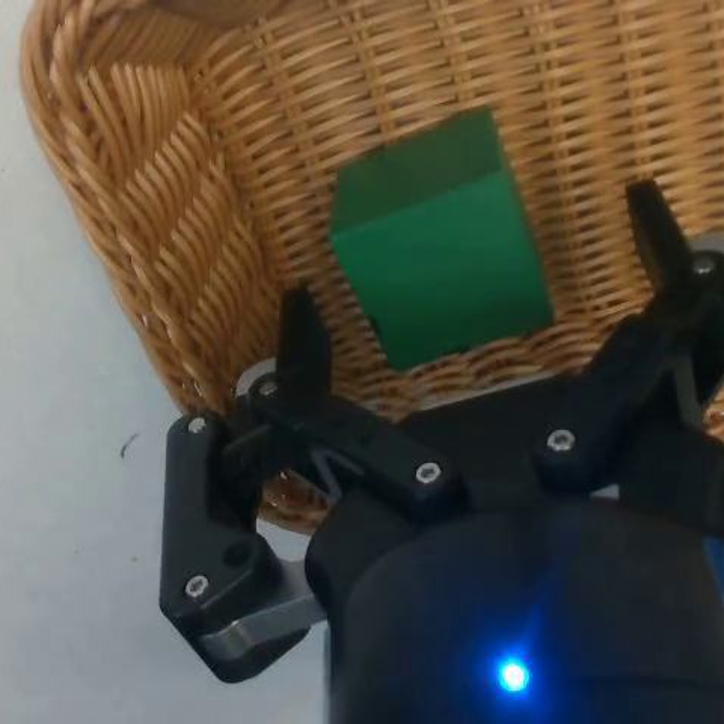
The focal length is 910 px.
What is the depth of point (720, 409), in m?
0.313
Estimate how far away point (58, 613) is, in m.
0.449
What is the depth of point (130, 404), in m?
0.370
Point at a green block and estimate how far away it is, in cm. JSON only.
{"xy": [441, 242], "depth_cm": 24.8}
